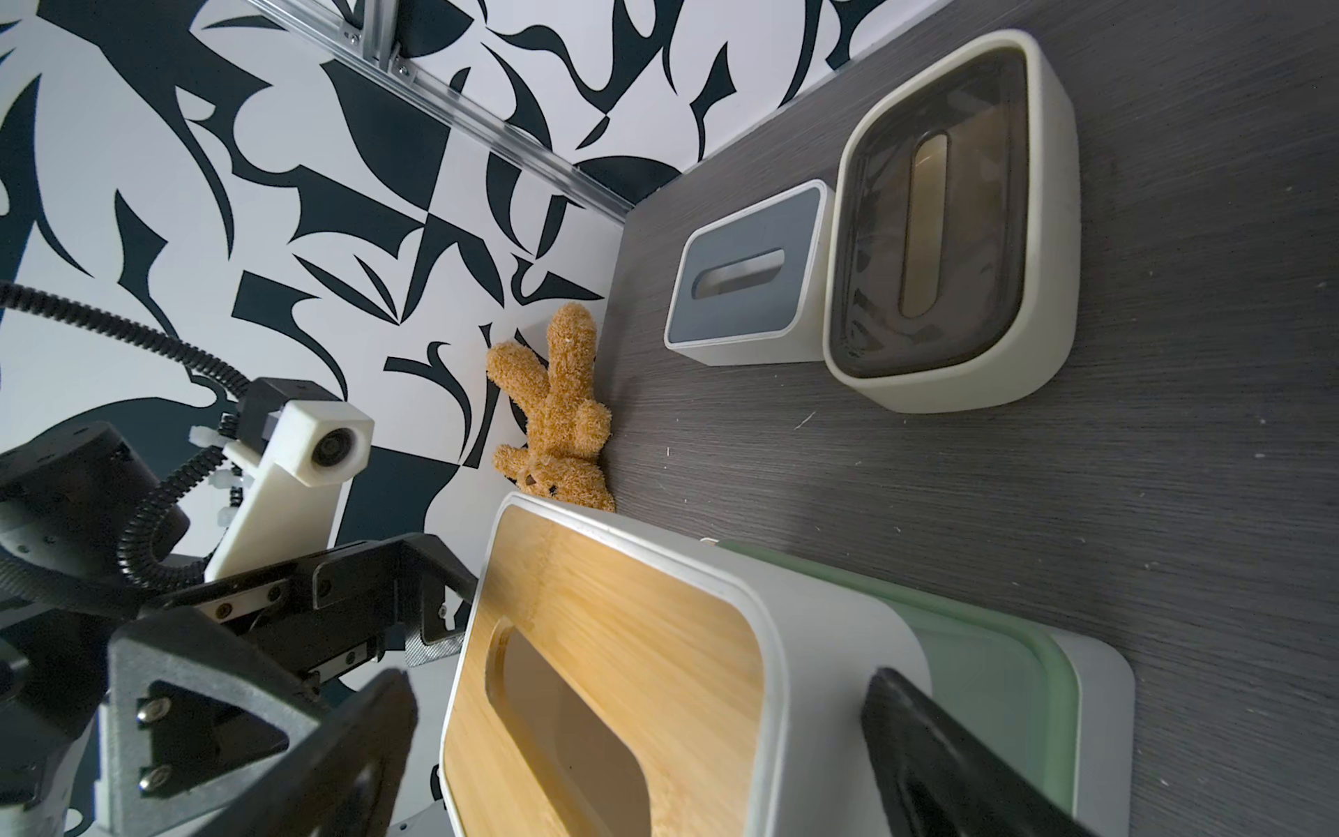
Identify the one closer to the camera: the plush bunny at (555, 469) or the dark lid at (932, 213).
dark lid
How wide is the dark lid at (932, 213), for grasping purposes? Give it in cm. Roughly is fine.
12
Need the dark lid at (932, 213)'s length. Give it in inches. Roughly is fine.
7
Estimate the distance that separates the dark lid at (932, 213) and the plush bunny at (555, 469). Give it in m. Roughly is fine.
0.48
